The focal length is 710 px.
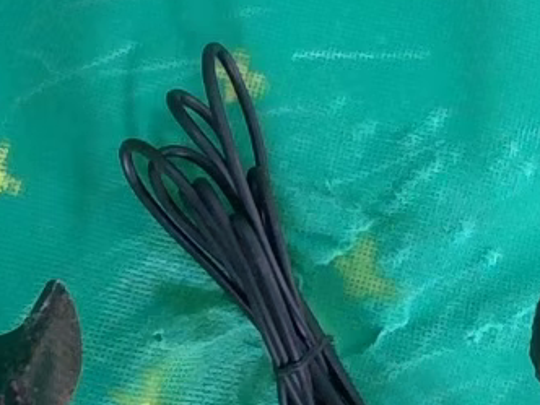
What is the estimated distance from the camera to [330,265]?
0.18m

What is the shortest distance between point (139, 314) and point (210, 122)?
2.05 inches

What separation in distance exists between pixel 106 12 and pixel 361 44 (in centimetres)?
6.9

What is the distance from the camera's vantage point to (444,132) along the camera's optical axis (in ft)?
0.65

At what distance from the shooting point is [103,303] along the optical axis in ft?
0.57

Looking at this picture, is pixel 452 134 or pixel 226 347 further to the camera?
pixel 452 134

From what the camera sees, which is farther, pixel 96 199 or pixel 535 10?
pixel 535 10

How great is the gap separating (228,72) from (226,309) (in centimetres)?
6.2

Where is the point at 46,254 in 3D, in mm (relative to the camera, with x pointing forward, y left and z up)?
(174, 55, -13)

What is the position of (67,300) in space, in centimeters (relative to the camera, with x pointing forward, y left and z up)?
(13.8, 4.0, -1.9)

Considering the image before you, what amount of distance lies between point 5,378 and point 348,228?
103 mm

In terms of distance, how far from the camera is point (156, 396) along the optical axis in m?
0.17

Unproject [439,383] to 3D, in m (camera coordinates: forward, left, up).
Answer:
(0.184, -0.045, -0.048)

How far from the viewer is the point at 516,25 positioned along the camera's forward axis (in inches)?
8.22

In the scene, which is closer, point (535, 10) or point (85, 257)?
point (85, 257)

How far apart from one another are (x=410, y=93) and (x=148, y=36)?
7.2 centimetres

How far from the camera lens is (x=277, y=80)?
19.3 centimetres

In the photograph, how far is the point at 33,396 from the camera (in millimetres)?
114

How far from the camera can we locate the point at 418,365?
0.18m

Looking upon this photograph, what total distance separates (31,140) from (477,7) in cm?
12.9

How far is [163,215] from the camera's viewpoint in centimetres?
17.9
